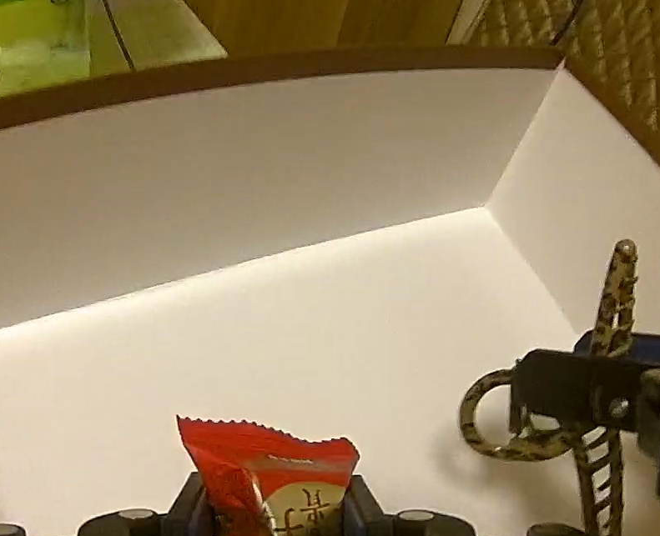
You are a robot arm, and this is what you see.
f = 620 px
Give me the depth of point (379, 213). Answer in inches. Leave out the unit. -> 12.6
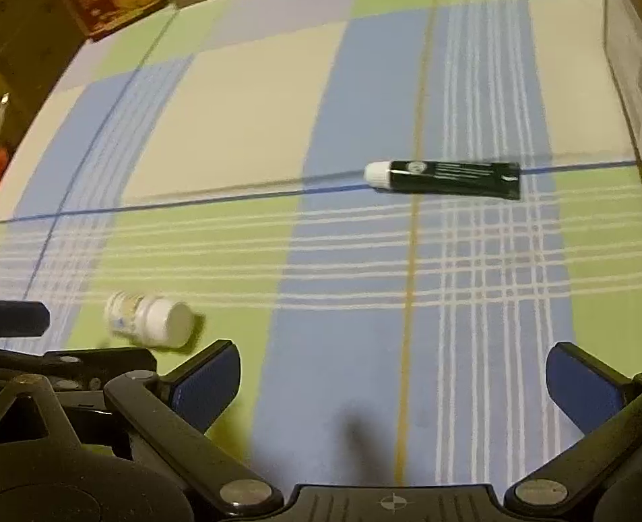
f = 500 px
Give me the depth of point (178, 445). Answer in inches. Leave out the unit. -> 2.9
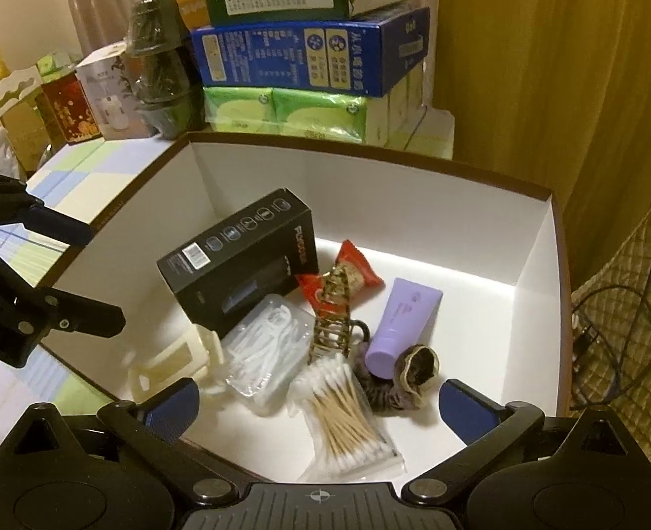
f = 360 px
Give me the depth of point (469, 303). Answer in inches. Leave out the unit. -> 12.5
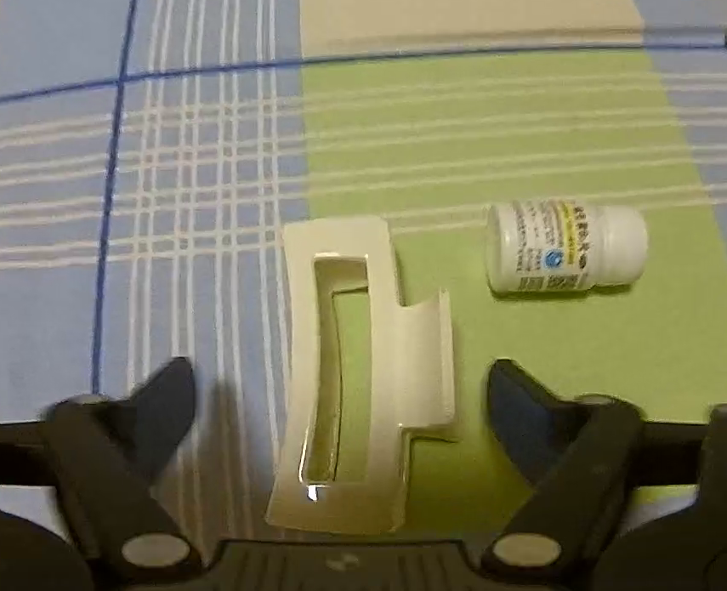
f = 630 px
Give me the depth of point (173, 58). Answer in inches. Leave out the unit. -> 9.1
